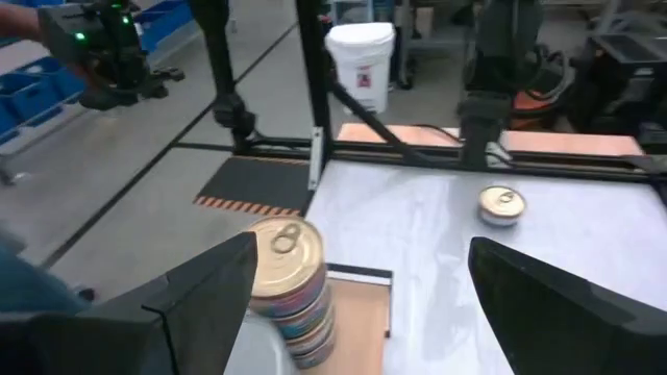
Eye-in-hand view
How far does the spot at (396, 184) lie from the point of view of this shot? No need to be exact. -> about 80 centimetres
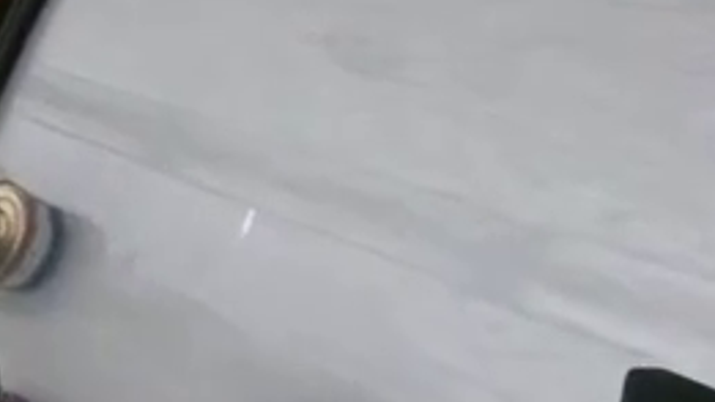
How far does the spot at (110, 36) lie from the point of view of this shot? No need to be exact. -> about 75 centimetres
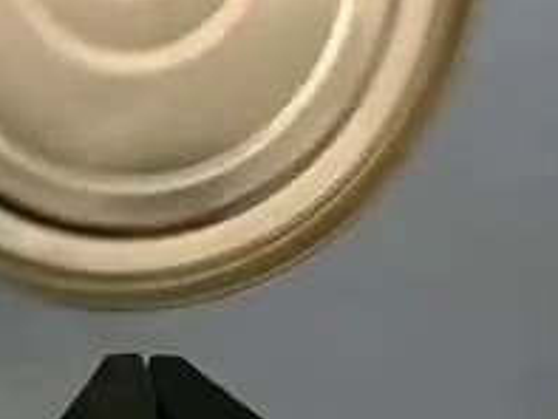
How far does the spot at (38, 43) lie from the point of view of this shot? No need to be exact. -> about 11 centimetres
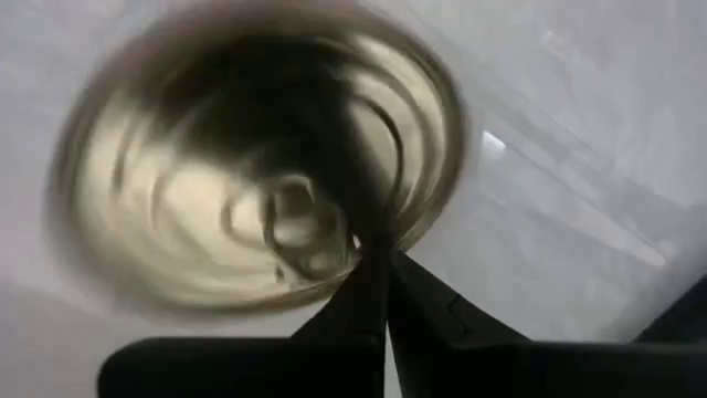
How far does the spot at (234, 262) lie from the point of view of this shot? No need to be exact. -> about 14 centimetres
